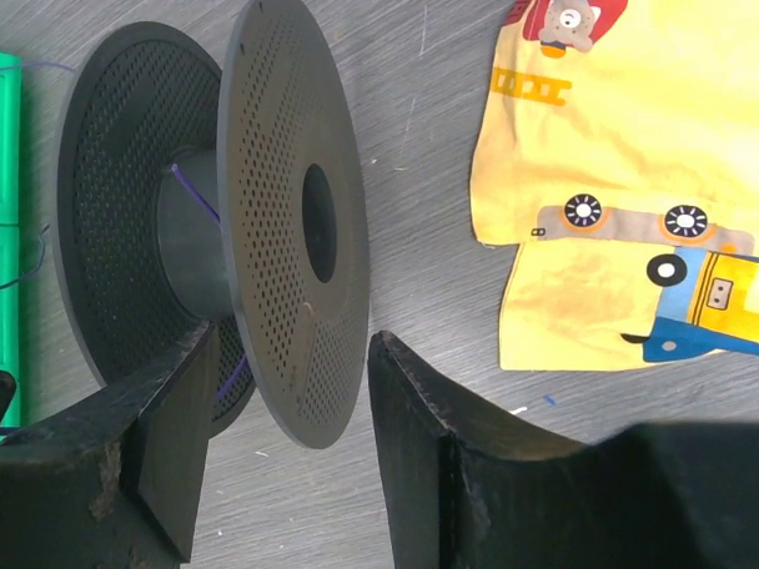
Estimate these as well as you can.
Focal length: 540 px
Determine whether the spool or the yellow cloth at pixel (656, 156) is closer to the gripper's fingertip.
Answer: the spool
